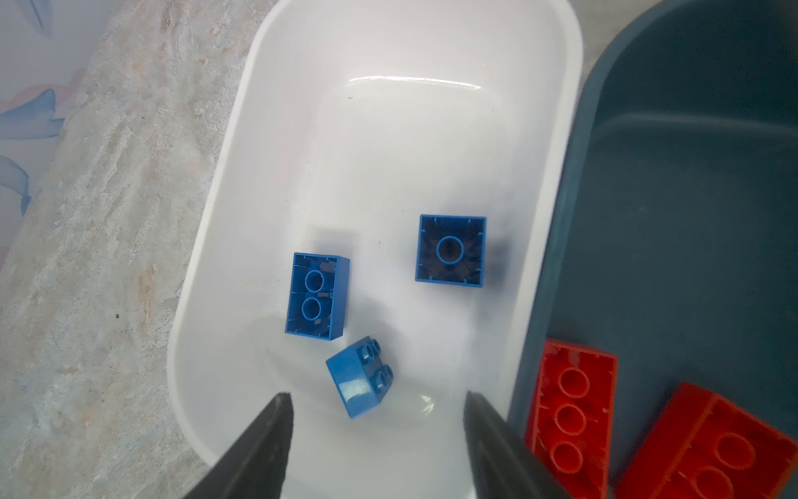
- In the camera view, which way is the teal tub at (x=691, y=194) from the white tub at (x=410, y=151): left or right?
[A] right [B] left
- A
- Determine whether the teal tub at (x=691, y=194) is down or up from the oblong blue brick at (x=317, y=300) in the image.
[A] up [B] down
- A
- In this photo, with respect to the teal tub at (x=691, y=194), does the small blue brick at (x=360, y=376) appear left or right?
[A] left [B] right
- A
